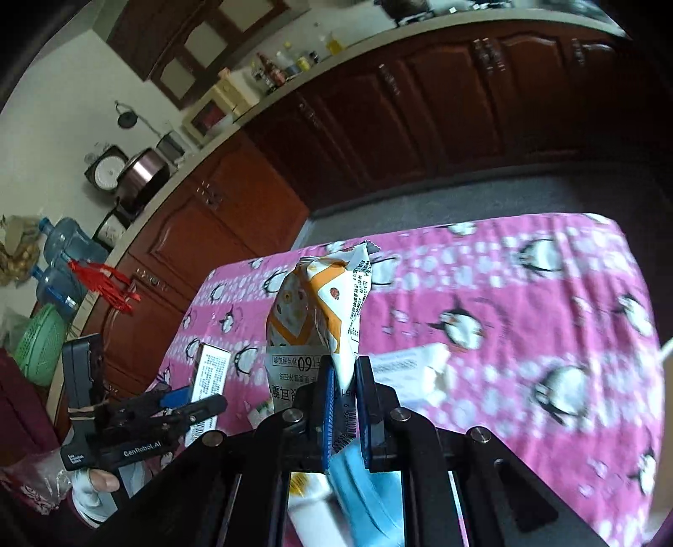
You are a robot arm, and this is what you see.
### the white paper leaflet at (410, 370) vs the orange-and-white snack wrapper at (320, 312), which is further away
The white paper leaflet

### Tell me how far it is between the pink penguin-print tablecloth at (525, 303) and the white medicine box at (208, 385).
29.5 cm

### What's the depth to the white medicine box at (208, 385)?
20.3 cm

### What's the 3D distance the white paper leaflet at (410, 370) to the orange-and-white snack wrapper at (320, 312)?
12.2 cm

### In this picture, how far from the camera is the blue packet at (362, 501)?
13.9 cm

### How much farther away does pixel (171, 229) sit than pixel (470, 421)?
65.7 cm

### depth of pixel (406, 176)
113.1 cm

### Estimate depth: the pink penguin-print tablecloth at (525, 303).
19.1 cm

